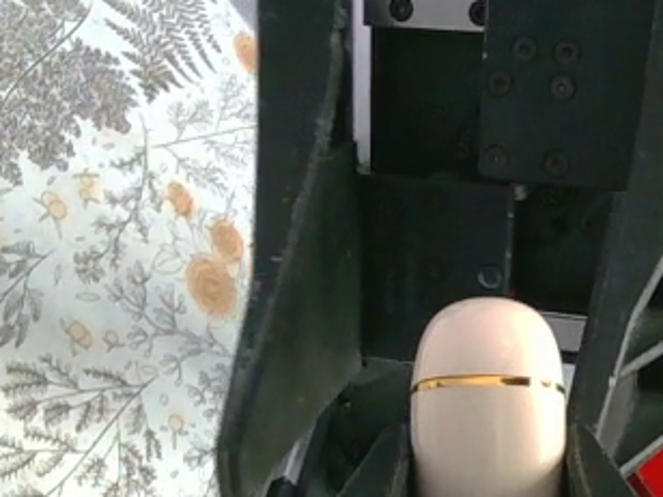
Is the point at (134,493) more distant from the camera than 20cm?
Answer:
yes
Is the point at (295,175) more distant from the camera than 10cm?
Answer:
yes
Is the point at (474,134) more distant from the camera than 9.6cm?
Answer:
yes
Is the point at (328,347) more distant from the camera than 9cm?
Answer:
yes
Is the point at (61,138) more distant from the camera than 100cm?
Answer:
no
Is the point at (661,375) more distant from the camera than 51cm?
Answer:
no
